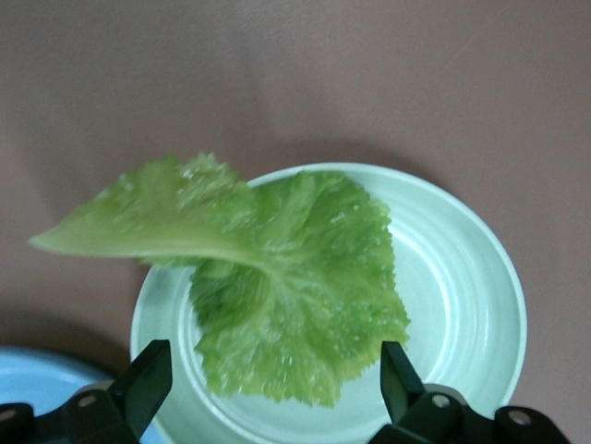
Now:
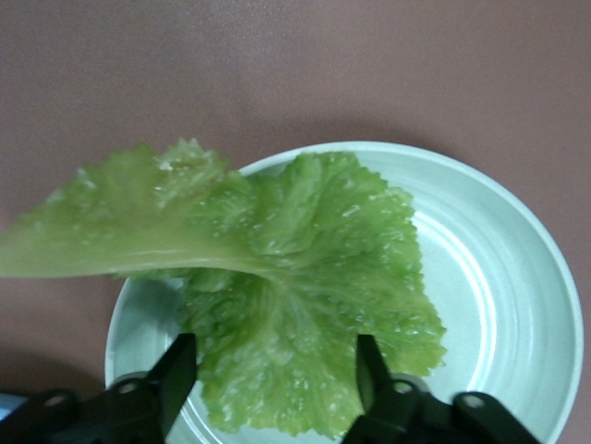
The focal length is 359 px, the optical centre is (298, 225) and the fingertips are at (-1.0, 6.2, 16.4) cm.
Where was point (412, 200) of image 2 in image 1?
[389, 211]
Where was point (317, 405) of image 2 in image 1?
[299, 377]
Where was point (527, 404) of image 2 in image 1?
[481, 386]
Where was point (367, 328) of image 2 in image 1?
[344, 317]
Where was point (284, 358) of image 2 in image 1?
[273, 338]
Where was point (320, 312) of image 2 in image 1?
[307, 301]
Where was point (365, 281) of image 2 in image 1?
[345, 278]
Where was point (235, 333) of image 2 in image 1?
[234, 314]
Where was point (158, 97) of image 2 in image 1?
[184, 111]
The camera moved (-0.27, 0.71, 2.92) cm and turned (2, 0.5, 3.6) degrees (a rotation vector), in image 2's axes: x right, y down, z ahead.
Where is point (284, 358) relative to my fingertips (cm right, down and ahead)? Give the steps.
In image 1: (273, 338)
Lens distortion: small
Corrected for the turn = (273, 338) rotated by (-2, -0.5, -3.6) degrees = (277, 353)
Disparity in x = 277 − 284 = -7 px, too small to triangulate
Estimated depth ≈ 14.9 cm
Right of the camera = (x − centre x) × depth / focal length = (284 − 298) × 14.9 / 359 = -0.6 cm
Down from the camera = (y − centre y) × depth / focal length = (358 − 225) × 14.9 / 359 = 5.5 cm
Offset = (right, down, depth) − fingertips = (-0.6, 5.5, 14.9) − (-1.0, 6.2, 16.4) = (0.4, -0.7, -1.5) cm
Between the fingers? yes
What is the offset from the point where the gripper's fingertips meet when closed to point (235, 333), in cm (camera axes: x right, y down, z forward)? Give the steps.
In image 1: (234, 314)
Lens distortion: small
Corrected for the turn = (234, 314) rotated by (-2, -0.5, -3.6) degrees = (236, 332)
Disparity in x = 236 − 235 = 1 px, too small to triangulate
Estimated depth ≈ 14.6 cm
Right of the camera = (x − centre x) × depth / focal length = (235 − 298) × 14.6 / 359 = -2.6 cm
Down from the camera = (y − centre y) × depth / focal length = (333 − 225) × 14.6 / 359 = 4.4 cm
Offset = (right, down, depth) − fingertips = (-2.6, 4.4, 14.6) − (-1.0, 6.2, 16.4) = (-1.6, -1.8, -1.8) cm
Between the fingers? no
